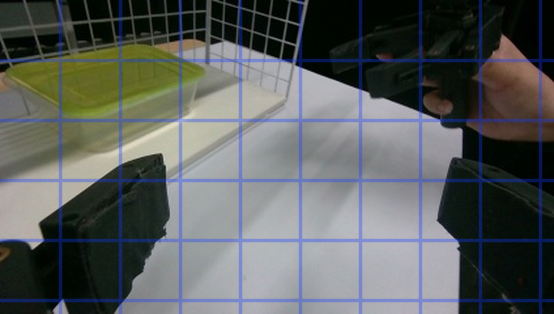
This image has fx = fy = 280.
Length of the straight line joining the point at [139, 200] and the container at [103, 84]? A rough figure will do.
0.31 metres
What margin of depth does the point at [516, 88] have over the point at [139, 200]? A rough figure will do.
0.17 metres
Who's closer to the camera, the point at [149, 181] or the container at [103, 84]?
the point at [149, 181]
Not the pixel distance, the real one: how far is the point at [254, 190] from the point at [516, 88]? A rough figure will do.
0.25 metres
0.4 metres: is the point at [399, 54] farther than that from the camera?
no
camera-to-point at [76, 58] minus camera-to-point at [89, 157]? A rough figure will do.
0.04 metres
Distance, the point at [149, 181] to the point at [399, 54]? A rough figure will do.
0.28 metres
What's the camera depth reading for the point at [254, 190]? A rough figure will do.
0.27 metres
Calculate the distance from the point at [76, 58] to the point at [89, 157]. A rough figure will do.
0.12 metres
